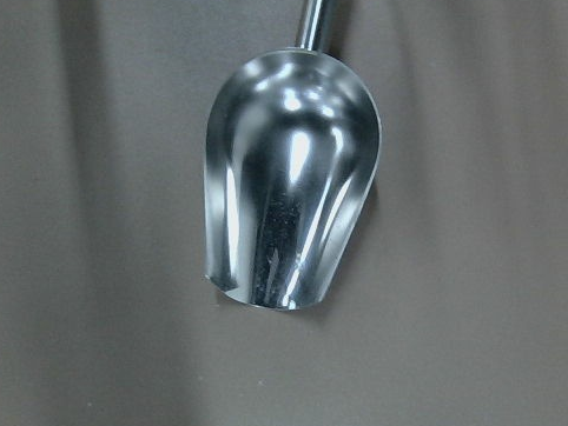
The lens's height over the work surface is 13.2 inches.
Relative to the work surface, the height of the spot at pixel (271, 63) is 1.8 inches.
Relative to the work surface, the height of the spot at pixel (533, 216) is 0.0 inches.
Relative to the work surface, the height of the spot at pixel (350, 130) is 1.5 inches.
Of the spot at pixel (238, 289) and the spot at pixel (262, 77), the spot at pixel (238, 289) is lower.
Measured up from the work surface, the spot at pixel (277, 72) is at 1.7 inches.
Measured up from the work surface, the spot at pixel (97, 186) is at 0.0 inches.
